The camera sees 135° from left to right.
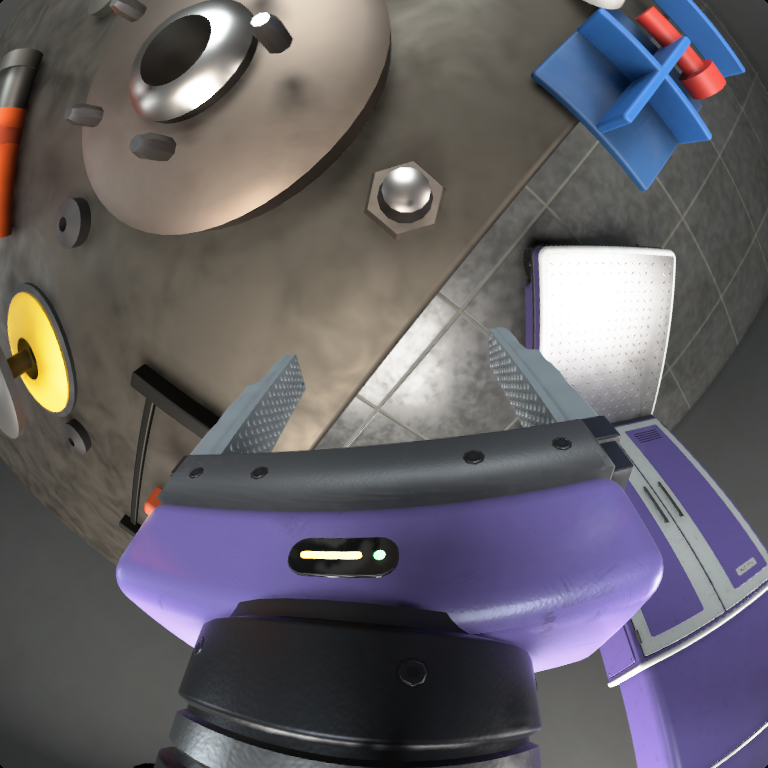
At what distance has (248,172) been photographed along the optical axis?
154mm

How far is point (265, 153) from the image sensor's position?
0.149 meters

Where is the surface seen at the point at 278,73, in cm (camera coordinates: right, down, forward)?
(-6.2, -18.3, 12.2)

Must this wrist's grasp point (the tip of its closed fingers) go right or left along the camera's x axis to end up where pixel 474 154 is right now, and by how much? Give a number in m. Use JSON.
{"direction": "right", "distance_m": 0.054}

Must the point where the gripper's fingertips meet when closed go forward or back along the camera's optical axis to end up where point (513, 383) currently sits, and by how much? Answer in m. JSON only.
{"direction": "back", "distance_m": 0.052}

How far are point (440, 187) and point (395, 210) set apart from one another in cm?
4.2

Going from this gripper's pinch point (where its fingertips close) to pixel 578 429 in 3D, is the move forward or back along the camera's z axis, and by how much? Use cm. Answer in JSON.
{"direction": "back", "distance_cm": 11.8}

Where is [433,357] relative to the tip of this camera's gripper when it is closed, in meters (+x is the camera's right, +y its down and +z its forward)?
(0.159, -0.074, 0.887)

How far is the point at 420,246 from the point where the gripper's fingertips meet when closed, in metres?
0.082

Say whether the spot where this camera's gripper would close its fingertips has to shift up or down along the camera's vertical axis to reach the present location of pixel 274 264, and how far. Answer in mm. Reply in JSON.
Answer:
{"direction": "up", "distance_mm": 71}

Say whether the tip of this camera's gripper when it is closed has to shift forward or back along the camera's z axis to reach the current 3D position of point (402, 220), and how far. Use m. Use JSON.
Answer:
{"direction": "back", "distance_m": 0.023}

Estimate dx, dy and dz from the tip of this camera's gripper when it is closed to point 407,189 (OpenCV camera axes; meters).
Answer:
(0.005, -0.070, -0.063)

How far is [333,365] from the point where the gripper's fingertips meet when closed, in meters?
0.074

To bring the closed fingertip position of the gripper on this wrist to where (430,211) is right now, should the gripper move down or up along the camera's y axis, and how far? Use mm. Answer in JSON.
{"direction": "up", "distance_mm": 82}

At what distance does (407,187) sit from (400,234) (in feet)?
0.194

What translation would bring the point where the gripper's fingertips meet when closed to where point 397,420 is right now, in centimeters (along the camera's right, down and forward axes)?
(4.4, 14.8, 100.6)

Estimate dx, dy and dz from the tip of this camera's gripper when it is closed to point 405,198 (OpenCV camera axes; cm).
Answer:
(0.4, -6.7, -5.9)

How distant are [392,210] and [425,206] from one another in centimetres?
2.0

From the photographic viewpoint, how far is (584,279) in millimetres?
739

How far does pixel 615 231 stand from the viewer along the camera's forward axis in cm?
82.2
